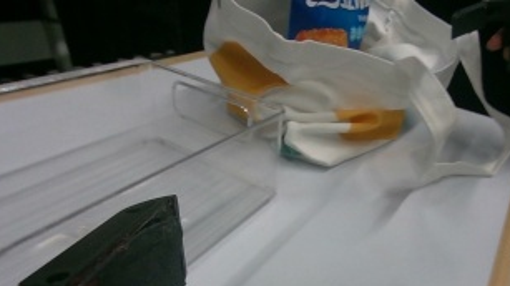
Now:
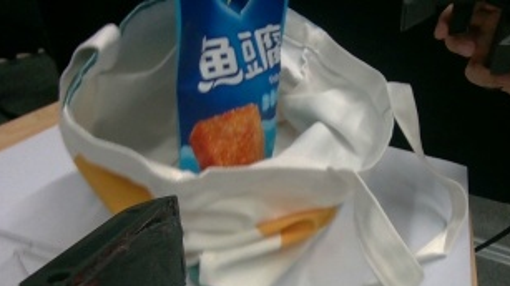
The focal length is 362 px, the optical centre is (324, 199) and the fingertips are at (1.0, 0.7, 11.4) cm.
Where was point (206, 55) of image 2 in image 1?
out of view
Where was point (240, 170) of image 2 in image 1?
[330, 46]
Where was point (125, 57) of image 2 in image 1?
out of view
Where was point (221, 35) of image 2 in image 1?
out of view
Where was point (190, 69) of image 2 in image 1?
out of view
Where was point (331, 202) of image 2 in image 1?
[394, 105]
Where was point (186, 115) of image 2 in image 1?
[295, 21]
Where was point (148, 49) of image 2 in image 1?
out of view
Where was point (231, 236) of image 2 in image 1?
[313, 114]
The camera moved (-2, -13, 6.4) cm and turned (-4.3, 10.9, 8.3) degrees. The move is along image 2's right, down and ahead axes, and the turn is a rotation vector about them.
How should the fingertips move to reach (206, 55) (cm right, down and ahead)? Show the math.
In image 1: out of view, so can't triangulate
Depth by eye ≈ 26.4 cm
Right of the camera = (x - centre x) * depth / focal length = (206 - 324) * 26.4 / 362 = -8.6 cm
Down from the camera = (y - centre y) * depth / focal length = (55 - 199) * 26.4 / 362 = -10.5 cm
Offset = (right, down, depth) - fingertips = (-8.6, -10.5, 26.4) - (1.0, 0.7, 11.4) = (-9.6, -11.2, 15.0) cm
Would closing now pinch that exact spot? no
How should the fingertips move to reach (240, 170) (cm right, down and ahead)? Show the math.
In image 1: (330, 46)
Lens distortion: small
Without the rotation = (330, 46) rotated by (4.3, -10.9, -8.3) degrees = (234, 15)
Parallax in y = 15 - 170 = -155 px
Pixels from centre = 15 - 199 = -184 px
Depth = (focal length * move down - pixels from centre * move ahead) / parallax = (362 * (-13) - (-184) * 6.4) / (-155) = (-4706 - (-1177.6)) / (-155) = -3528.4 / (-155) = 22.8 cm
Right of the camera = (x - centre x) * depth / focal length = (240 - 324) * 22.8 / 362 = -5.3 cm
Down from the camera = (y - centre y) * depth / focal length = (170 - 199) * 22.8 / 362 = -1.8 cm
Offset = (right, down, depth) - fingertips = (-5.3, -1.8, 22.8) - (1.0, 0.7, 11.4) = (-6.3, -2.5, 11.4) cm
Would closing now pinch that exact spot? no
